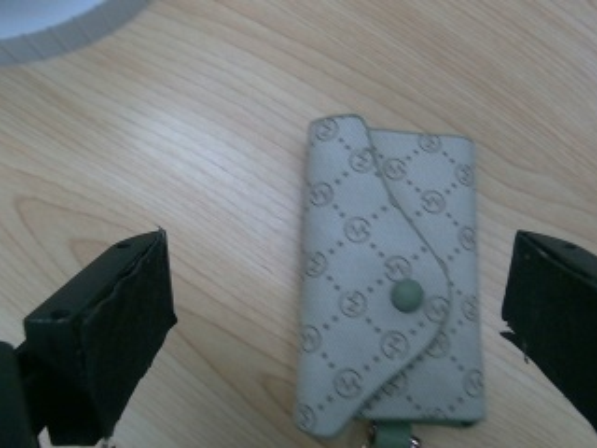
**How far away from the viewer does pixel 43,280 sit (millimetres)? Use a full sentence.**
Seen from the camera, pixel 43,280 lies at a depth of 153 mm.

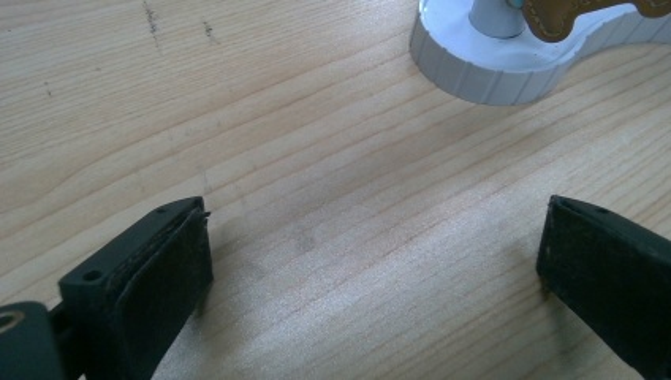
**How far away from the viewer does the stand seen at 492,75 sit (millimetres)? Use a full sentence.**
Seen from the camera, the stand seen at 492,75 lies at a depth of 112 mm.

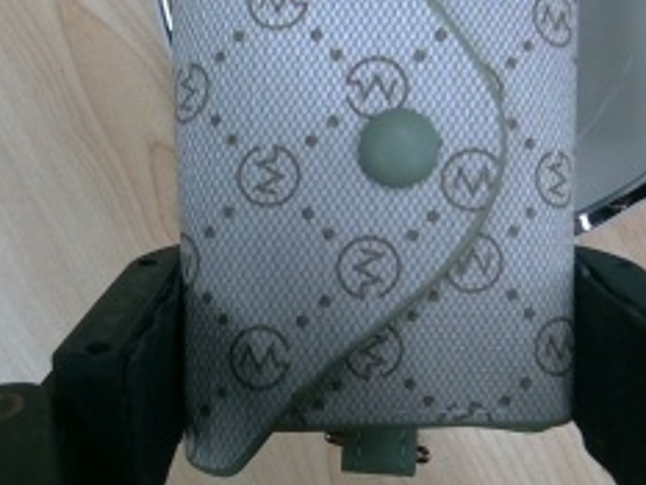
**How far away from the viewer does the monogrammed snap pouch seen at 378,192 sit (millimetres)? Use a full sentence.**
Seen from the camera, the monogrammed snap pouch seen at 378,192 lies at a depth of 78 mm.

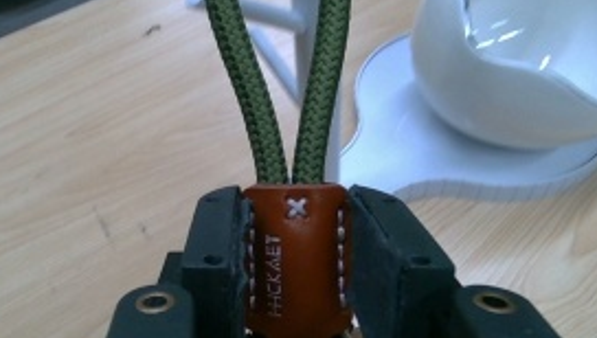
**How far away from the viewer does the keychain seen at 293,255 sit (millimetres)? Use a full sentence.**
Seen from the camera, the keychain seen at 293,255 lies at a depth of 96 mm.

